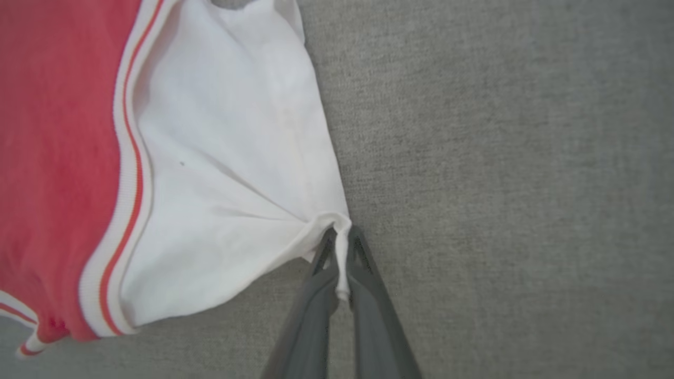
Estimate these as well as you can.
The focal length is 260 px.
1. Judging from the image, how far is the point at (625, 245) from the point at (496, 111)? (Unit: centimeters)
That's roughly 6.1 cm.
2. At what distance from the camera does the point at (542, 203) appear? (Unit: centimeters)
Roughly 8.7 cm.
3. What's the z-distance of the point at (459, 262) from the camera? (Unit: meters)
I'd estimate 0.090 m.
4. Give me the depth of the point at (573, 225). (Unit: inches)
It's about 3.4 in away.
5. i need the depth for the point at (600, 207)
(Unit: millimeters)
I'd say 84 mm.
